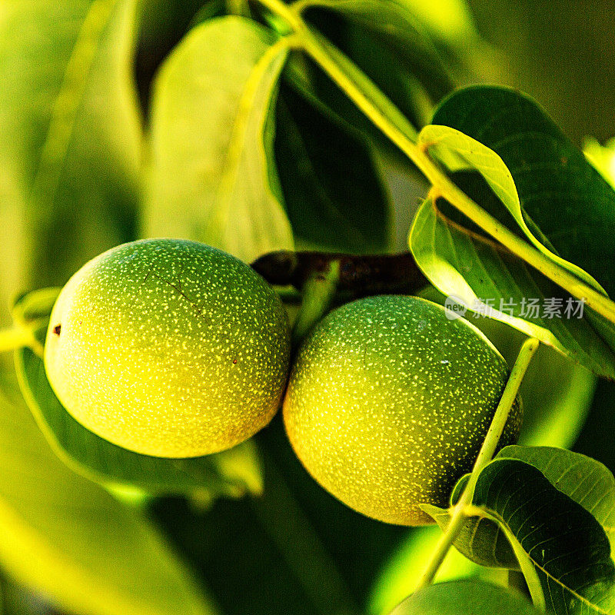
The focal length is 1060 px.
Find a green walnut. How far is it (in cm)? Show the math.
Pixel: (169, 347)
Edges: (49, 331), (287, 366)
Span in the image = sqrt((287 - 49)^2 + (366 - 331)^2) = 241 px
Actual span: about 4.3 cm
Distance = focal length * actual span / span in the image = 1060 * 4.3 / 241 = 18.9 cm
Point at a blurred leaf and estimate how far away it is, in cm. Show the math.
Pixel: (119, 459)
Edges: (18, 373), (260, 491)
Span in the image = sqrt((260 - 18)^2 + (491 - 373)^2) = 269 px
Actual span: about 5.8 cm
Distance = focal length * actual span / span in the image = 1060 * 5.8 / 269 = 22.9 cm
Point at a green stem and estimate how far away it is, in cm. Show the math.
Pixel: (481, 460)
Edges: (421, 586), (534, 337)
Span in the image = sqrt((534 - 421)^2 + (586 - 337)^2) = 273 px
Actual span: about 4.7 cm
Distance = focal length * actual span / span in the image = 1060 * 4.7 / 273 = 18.2 cm
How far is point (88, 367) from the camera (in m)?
0.19
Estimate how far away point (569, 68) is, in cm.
32.5
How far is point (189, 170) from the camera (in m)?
0.26
